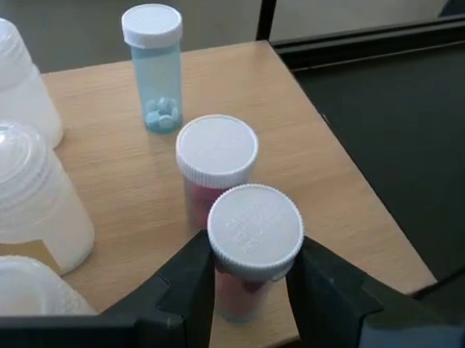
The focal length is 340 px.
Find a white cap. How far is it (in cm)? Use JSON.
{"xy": [254, 220], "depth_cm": 9.1}
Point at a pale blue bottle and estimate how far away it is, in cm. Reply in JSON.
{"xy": [150, 21], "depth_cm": 14.7}
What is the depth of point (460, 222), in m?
0.221
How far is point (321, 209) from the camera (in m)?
0.169
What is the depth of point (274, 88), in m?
0.220
